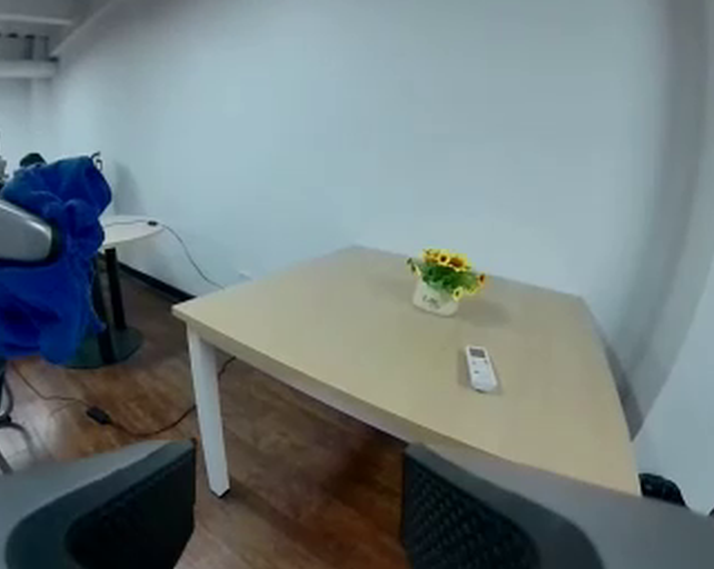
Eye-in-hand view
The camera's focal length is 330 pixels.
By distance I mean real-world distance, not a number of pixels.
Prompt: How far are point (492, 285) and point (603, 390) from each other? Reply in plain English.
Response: Around 58.5 centimeters, point to point.

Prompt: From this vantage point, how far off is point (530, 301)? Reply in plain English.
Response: Estimated at 105.2 centimeters.

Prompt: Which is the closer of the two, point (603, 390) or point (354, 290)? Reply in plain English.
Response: It's point (603, 390).

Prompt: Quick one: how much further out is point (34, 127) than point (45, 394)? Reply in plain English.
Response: Around 185.9 centimeters, I think.

